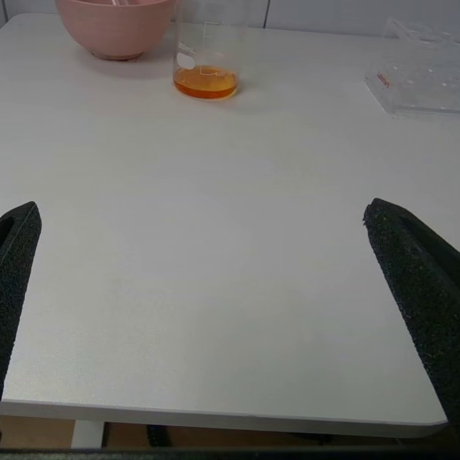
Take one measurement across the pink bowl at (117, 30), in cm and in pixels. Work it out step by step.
True size ≈ 11.7 cm
Edges: (66, 30), (166, 30)
Size in the image = 166 − 66 = 100 px
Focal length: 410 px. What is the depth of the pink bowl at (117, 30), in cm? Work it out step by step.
Distance from the camera = focal length × true size ÷ size in the image = 410 × 11.7 ÷ 100 = 48.0 cm
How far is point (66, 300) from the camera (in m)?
0.255
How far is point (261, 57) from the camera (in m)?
0.541
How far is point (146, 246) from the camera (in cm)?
29.1
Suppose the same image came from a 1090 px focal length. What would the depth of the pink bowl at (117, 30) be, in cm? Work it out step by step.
Distance from the camera = focal length × true size ÷ size in the image = 1090 × 11.7 ÷ 100 = 127.5 cm
